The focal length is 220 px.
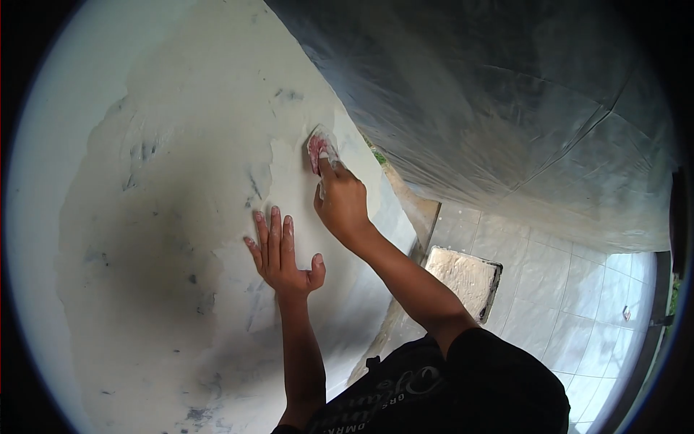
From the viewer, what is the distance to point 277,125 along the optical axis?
0.291 meters

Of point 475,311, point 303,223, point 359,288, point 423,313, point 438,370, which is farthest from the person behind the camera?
point 475,311

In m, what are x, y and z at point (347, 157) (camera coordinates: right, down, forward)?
(0.002, -0.133, 0.445)

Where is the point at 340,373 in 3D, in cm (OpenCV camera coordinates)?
(-2.4, 66.1, 80.7)

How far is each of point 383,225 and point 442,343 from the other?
1.406 ft

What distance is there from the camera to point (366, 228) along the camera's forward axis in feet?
1.118

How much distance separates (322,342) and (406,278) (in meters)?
0.392

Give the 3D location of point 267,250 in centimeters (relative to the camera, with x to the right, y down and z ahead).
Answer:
(-11.3, 4.1, 30.3)

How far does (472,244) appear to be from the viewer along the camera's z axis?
1.302 metres

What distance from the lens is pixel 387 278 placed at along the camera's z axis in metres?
0.345

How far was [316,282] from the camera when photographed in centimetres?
32.0

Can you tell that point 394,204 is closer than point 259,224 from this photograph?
No

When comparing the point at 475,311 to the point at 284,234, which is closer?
the point at 284,234

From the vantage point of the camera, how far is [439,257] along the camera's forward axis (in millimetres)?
967

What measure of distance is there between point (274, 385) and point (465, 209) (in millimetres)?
1525

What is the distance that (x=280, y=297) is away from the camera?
356 mm

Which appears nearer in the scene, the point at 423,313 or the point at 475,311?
the point at 423,313

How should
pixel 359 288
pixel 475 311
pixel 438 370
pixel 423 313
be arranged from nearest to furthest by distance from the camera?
pixel 438 370, pixel 423 313, pixel 359 288, pixel 475 311

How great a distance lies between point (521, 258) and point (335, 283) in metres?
1.297

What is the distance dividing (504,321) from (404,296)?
48.78 inches

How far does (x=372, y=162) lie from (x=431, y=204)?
1.197 m

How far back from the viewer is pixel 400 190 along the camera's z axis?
173.5 cm

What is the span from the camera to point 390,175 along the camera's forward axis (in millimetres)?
1805
